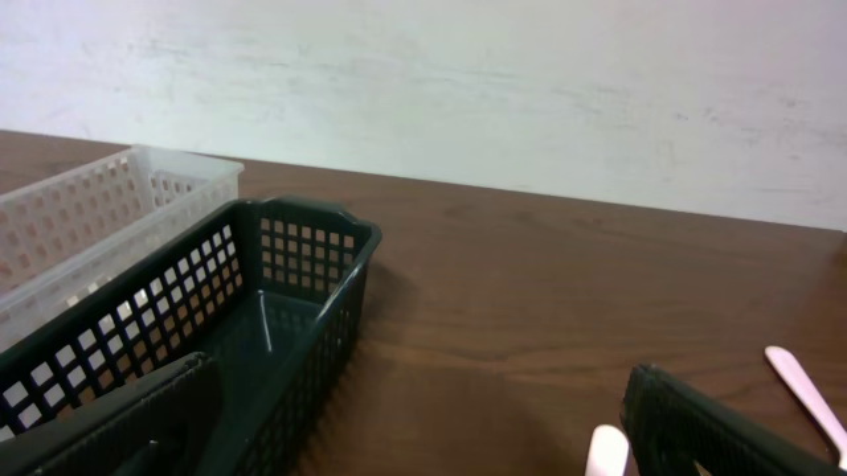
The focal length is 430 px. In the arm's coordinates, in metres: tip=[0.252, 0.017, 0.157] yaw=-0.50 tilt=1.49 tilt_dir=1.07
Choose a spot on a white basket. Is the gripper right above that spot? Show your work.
White basket: at (89, 218)
Going straight down, the gripper lands: below the image
Gap right in the image ≈ -0.281 m
Gap up in the image ≈ 0.259 m
Image right, in the arm's axes = (cos(yaw), sin(yaw)) = (cos(-0.50), sin(-0.50)) = (0.878, -0.479)
Image up, in the arm's axes = (-sin(yaw), cos(yaw)) = (0.479, 0.878)
Move = gap right · image right + gap up · image up = -0.281 · (0.878, -0.479) + 0.259 · (0.479, 0.878) = (-0.123, 0.362) m
Target = tip + move = (0.252, 0.017) + (-0.123, 0.362) = (0.129, 0.379) m
Length of the move = √((-0.123)² + 0.362²) = 0.382 m
Lined up (within 0.02 m)? 0.382 ≥ 0.02, so no
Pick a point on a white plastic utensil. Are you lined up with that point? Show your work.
White plastic utensil: at (786, 365)
Going straight down, the gripper lands: below the image
Gap right in the image ≈ 0.309 m
Gap up in the image ≈ 0.193 m
Image right, in the arm's axes = (cos(yaw), sin(yaw)) = (cos(-0.50), sin(-0.50)) = (0.878, -0.479)
Image up, in the arm's axes = (-sin(yaw), cos(yaw)) = (0.479, 0.878)
Move = gap right · image right + gap up · image up = 0.309 · (0.878, -0.479) + 0.193 · (0.479, 0.878) = (0.364, 0.021) m
Target = tip + move = (0.252, 0.017) + (0.364, 0.021) = (0.616, 0.038) m
Length of the move = √(0.364² + 0.021²) = 0.365 m
Lined up (within 0.02 m)? 0.365 ≥ 0.02, so no
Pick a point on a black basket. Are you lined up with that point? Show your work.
Black basket: at (245, 292)
Going straight down, the gripper lands: below the image
Gap right in the image ≈ -0.143 m
Gap up in the image ≈ 0.227 m
Image right, in the arm's axes = (cos(yaw), sin(yaw)) = (cos(-0.50), sin(-0.50)) = (0.878, -0.479)
Image up, in the arm's axes = (-sin(yaw), cos(yaw)) = (0.479, 0.878)
Move = gap right · image right + gap up · image up = -0.143 · (0.878, -0.479) + 0.227 · (0.479, 0.878) = (-0.017, 0.268) m
Target = tip + move = (0.252, 0.017) + (-0.017, 0.268) = (0.235, 0.285) m
Length of the move = √((-0.017)² + 0.268²) = 0.269 m
Lined up (within 0.02 m)? 0.269 ≥ 0.02, so no
